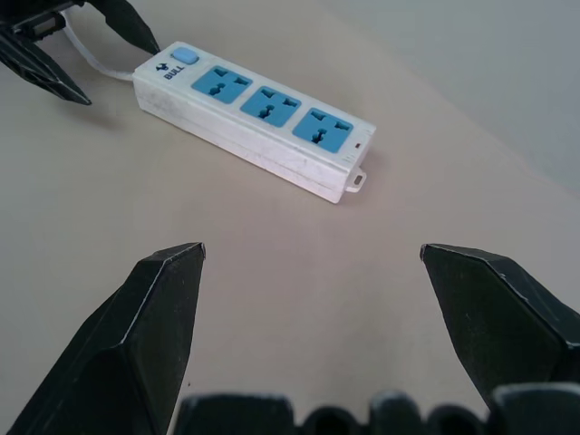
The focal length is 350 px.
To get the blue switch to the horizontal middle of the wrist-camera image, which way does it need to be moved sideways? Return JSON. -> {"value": "right"}
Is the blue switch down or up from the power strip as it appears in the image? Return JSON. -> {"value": "up"}
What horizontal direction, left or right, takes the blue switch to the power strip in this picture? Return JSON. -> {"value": "right"}
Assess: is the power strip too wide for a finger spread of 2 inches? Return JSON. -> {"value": true}
